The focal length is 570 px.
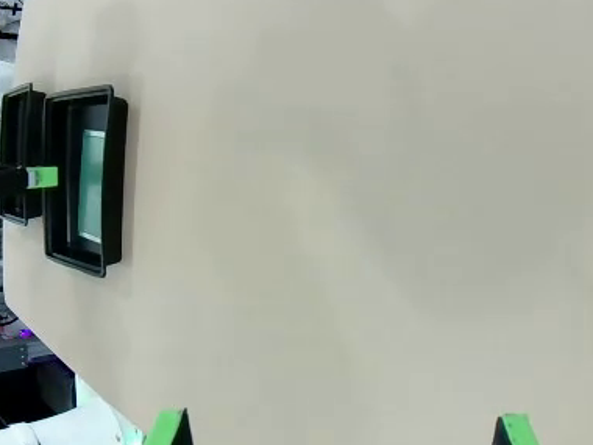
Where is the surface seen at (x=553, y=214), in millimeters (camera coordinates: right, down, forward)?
(130, -6, 264)

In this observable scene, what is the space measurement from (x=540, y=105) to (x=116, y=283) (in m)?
0.455

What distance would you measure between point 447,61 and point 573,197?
0.347ft

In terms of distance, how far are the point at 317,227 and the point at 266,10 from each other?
0.171 metres

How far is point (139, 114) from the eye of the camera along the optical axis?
52.6cm

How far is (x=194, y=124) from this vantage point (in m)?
0.465

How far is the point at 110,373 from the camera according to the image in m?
0.596

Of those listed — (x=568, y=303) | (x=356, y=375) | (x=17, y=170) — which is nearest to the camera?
(x=568, y=303)

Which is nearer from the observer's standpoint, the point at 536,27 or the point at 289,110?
the point at 536,27

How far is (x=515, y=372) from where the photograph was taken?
27.8 centimetres

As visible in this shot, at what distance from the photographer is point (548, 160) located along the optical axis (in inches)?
10.42

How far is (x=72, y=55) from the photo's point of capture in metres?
0.645

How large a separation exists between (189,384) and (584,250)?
1.182 feet

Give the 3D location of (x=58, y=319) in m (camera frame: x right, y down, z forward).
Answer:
(-0.321, 0.124, 0.696)

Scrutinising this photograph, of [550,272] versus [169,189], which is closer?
[550,272]

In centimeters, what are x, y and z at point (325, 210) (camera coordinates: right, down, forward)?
(1.9, -0.8, 36.9)

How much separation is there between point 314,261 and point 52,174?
0.368m

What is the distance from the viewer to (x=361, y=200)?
1.141 ft

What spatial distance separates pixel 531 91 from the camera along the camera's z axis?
0.883 feet

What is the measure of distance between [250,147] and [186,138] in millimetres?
84

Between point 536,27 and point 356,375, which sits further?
point 356,375

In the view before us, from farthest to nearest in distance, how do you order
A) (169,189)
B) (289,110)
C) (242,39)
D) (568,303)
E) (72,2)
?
(72,2) > (169,189) > (242,39) > (289,110) > (568,303)

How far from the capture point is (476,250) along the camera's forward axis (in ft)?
0.967
